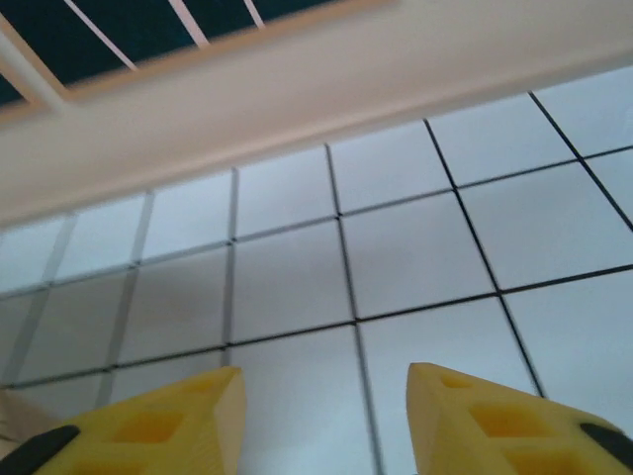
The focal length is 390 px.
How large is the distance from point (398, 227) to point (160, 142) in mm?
274

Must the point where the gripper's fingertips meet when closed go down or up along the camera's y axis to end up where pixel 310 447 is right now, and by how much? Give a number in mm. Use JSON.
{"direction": "down", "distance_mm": 92}

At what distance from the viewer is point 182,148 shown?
16.85 inches

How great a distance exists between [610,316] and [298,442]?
0.684ft

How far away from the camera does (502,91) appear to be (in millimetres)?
380

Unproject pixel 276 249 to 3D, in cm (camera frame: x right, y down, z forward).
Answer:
(-3.4, 0.7, 33.5)

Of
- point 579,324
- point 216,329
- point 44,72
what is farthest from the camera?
point 44,72

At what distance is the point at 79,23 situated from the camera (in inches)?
12.91

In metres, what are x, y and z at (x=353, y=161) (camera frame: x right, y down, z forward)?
(0.036, -0.076, 0.374)

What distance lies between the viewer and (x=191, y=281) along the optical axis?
1.112 ft

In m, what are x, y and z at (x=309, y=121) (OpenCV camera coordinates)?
(-0.008, -0.128, 0.414)

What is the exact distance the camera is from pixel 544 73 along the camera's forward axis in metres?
0.382

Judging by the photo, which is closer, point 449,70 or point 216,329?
point 216,329

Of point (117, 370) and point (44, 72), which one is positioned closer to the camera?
point (117, 370)

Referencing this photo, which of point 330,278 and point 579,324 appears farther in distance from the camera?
point 330,278

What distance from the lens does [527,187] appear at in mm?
308

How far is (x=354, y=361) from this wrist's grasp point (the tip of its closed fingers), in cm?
17.7

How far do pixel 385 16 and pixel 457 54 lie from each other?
0.274ft

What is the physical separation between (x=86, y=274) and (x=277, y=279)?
201 mm

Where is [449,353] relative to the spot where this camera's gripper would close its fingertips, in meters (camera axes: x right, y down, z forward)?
(0.083, 0.038, 0.157)

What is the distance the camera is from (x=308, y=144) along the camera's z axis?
0.406 m

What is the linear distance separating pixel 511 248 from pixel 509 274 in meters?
0.022

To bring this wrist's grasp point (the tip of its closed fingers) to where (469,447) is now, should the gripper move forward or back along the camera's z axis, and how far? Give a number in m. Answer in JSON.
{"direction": "back", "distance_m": 0.036}

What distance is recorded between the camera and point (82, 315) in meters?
0.348

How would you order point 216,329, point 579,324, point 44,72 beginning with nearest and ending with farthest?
point 579,324 → point 216,329 → point 44,72

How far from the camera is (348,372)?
0.259 meters

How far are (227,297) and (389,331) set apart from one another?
0.133 m
